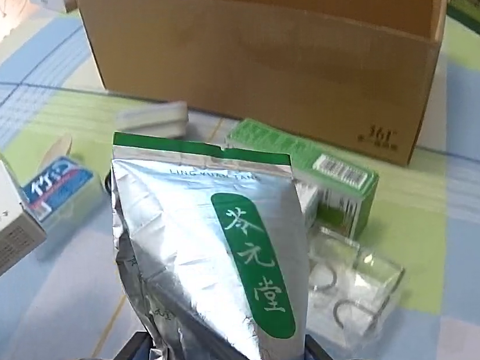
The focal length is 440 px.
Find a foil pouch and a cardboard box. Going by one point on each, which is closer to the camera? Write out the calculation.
Foil pouch: at (209, 223), depth ≈ 12.9 cm
Cardboard box: at (293, 32), depth ≈ 30.4 cm
Compare the depths: 12.9 < 30.4
Closer to the camera: foil pouch
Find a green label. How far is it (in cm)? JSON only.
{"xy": [238, 216], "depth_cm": 13.2}
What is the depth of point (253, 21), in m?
0.310
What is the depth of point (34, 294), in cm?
31.7
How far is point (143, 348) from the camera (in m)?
0.119
